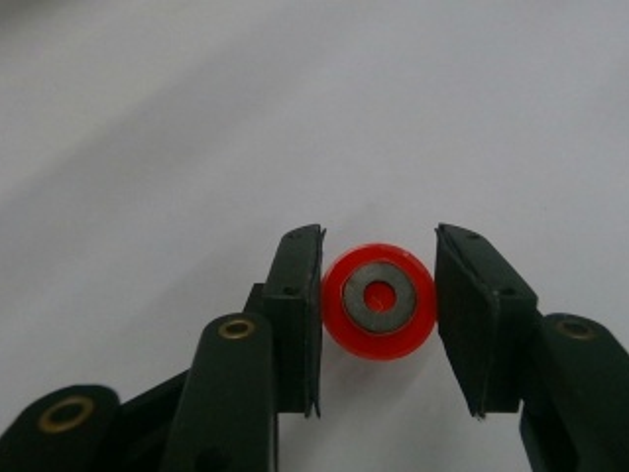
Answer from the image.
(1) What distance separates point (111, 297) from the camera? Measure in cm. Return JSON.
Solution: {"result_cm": 13}
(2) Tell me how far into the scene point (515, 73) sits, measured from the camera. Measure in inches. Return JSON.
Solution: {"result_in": 7}
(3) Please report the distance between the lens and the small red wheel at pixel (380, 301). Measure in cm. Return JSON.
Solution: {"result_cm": 9}
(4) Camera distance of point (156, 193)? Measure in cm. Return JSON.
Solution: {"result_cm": 15}
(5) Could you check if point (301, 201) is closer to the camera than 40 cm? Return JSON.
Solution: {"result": true}
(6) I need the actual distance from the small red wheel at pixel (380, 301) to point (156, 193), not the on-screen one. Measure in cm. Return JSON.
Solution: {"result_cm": 9}
